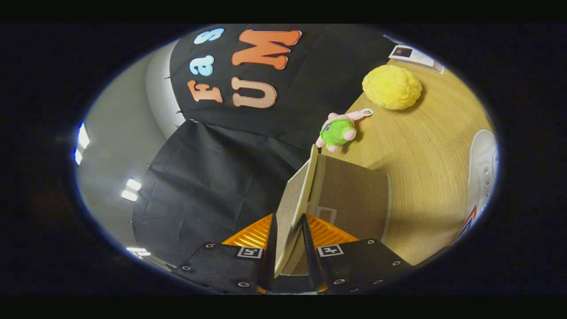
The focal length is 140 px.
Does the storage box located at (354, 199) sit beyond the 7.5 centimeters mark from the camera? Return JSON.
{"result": true}
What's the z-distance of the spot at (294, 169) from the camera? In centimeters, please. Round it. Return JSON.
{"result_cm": 88}
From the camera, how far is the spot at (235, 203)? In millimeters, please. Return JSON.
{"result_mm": 774}
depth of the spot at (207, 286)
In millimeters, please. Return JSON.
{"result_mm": 47}
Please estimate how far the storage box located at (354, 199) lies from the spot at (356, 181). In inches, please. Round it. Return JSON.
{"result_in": 1}
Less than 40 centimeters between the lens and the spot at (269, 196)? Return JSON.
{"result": false}
